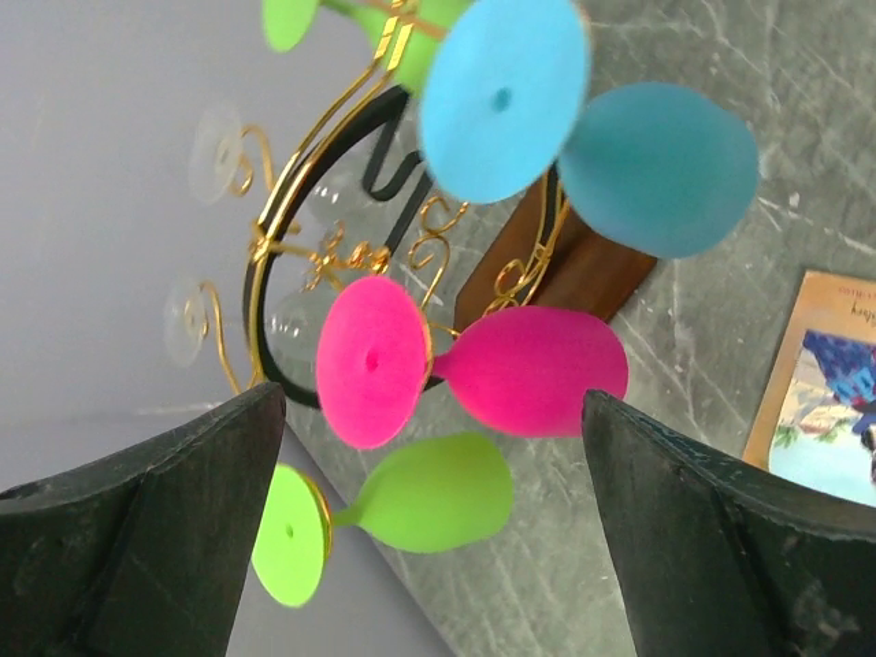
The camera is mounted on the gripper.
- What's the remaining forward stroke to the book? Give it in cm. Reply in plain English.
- Only counting the approach direction, the book is forward of the fingertip plane by 10.0 centimetres.
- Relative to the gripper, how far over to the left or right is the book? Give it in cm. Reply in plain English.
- Laterally, the book lies away from the gripper tips by 25.1 centimetres to the right.
